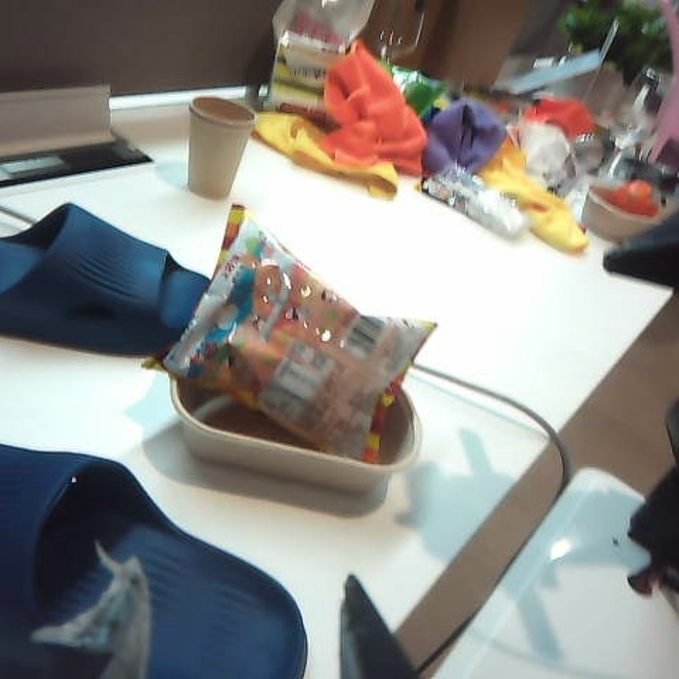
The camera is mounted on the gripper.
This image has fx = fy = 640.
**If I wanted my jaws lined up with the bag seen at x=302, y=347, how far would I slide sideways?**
Right by 4 millimetres

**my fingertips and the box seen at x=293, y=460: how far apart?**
350 millimetres

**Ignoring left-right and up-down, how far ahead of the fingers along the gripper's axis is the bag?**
325 millimetres

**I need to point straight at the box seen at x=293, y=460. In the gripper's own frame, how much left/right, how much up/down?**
Left by 1 millimetre, then down by 207 millimetres

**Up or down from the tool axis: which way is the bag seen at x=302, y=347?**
Down

